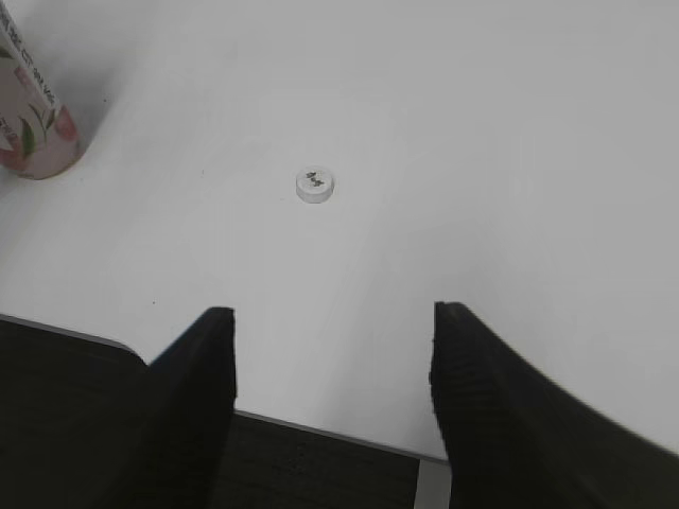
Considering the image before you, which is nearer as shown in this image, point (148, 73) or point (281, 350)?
point (281, 350)

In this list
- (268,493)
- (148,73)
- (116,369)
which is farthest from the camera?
(116,369)

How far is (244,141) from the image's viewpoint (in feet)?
1.437

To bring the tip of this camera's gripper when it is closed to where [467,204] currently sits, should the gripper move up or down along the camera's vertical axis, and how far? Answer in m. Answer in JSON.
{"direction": "up", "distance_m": 0.050}

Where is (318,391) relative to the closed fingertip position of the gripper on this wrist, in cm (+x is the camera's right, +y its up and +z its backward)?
(-1.4, -7.5, -21.4)

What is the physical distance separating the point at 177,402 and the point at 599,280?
0.362m

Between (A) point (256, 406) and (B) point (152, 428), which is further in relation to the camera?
(A) point (256, 406)

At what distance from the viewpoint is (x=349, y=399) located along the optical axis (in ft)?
1.091

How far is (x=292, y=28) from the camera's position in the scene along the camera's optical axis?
508 mm

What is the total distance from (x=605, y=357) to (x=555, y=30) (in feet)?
1.064

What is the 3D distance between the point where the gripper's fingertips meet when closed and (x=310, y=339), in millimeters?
236

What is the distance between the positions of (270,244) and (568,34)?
0.356m

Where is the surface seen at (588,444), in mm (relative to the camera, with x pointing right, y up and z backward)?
(32, -27, -67)

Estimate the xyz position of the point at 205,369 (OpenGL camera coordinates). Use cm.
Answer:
(-2.5, -2.4, -9.4)

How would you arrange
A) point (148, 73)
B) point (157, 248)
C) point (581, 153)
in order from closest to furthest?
1. point (157, 248)
2. point (581, 153)
3. point (148, 73)

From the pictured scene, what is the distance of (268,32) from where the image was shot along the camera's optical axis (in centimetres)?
50.5

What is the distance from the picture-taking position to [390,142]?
0.438m

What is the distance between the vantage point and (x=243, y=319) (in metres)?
0.359

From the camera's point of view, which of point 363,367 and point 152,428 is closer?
point 152,428

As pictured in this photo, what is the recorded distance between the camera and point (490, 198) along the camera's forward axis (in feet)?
1.346

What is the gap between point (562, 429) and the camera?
7.1 centimetres

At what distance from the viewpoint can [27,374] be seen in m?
1.232

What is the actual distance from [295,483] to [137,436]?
113.0 centimetres

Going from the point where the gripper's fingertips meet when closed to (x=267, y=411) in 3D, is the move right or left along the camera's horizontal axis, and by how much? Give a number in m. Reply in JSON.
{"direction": "left", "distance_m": 0.045}

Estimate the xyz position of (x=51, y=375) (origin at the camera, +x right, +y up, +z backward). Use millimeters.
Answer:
(-680, -330, -1230)

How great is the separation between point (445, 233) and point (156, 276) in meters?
0.214

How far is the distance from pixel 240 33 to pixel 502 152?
0.893 feet
